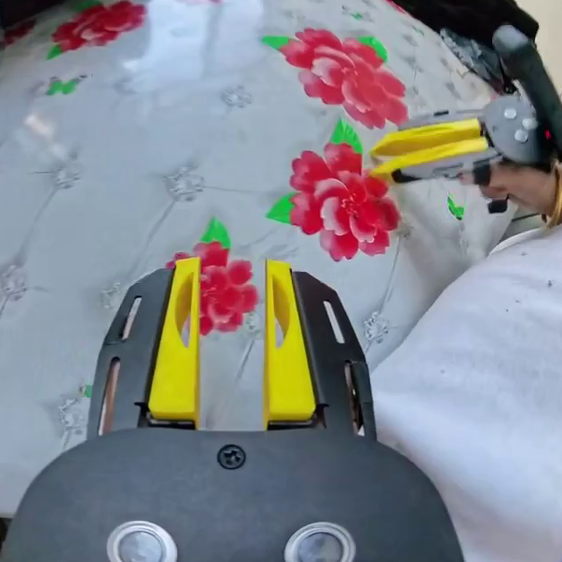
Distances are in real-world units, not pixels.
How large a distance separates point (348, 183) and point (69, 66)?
37.1 cm

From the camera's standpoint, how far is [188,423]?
6.1cm

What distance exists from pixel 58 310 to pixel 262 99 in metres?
0.296

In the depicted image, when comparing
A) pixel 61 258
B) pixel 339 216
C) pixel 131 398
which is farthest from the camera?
pixel 339 216

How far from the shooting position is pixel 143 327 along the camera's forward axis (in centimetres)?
7.7

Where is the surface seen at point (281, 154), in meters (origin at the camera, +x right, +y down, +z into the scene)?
(0.004, -0.126, 0.233)

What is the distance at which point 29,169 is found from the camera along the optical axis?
5.89 inches

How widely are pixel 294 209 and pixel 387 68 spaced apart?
32.6cm

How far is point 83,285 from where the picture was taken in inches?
6.73

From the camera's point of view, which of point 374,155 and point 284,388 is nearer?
point 284,388

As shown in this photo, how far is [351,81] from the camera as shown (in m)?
0.272

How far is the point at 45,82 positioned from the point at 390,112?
0.457 meters

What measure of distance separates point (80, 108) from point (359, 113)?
1.082 feet

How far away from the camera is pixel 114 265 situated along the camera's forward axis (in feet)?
0.594

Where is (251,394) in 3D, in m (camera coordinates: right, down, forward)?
(-0.023, 0.099, 0.207)

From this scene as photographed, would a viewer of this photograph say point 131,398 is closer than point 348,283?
Yes

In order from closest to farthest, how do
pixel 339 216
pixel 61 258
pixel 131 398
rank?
pixel 131 398
pixel 61 258
pixel 339 216

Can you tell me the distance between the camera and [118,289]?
181mm

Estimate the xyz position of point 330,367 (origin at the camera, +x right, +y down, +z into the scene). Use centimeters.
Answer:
(1.7, 2.8, 7.9)

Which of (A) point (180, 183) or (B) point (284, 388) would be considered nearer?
(B) point (284, 388)

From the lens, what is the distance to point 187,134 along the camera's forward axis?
0.671ft

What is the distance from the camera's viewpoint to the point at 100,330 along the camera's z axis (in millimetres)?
174

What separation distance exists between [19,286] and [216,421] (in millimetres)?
221
